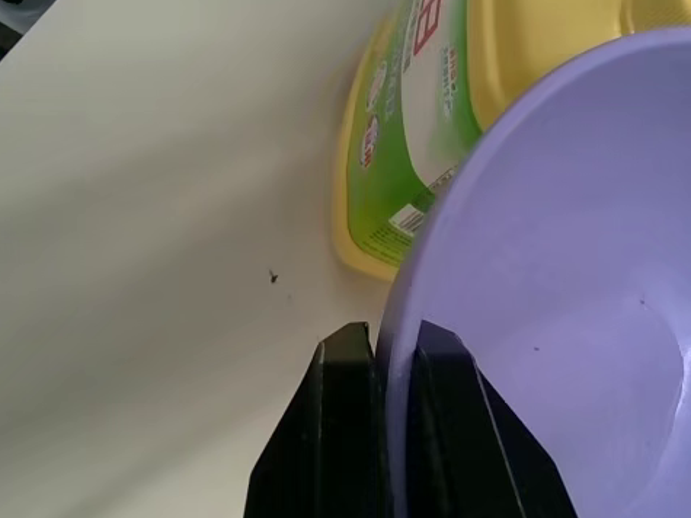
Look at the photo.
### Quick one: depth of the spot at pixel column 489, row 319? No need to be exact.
Approx. 12 centimeters

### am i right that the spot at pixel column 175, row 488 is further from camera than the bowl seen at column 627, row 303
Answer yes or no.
Yes

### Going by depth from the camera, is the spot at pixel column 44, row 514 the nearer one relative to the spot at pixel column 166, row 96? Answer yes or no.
Yes

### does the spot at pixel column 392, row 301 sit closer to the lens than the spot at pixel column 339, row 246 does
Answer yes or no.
Yes

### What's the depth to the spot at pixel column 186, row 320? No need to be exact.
Approx. 25 centimeters

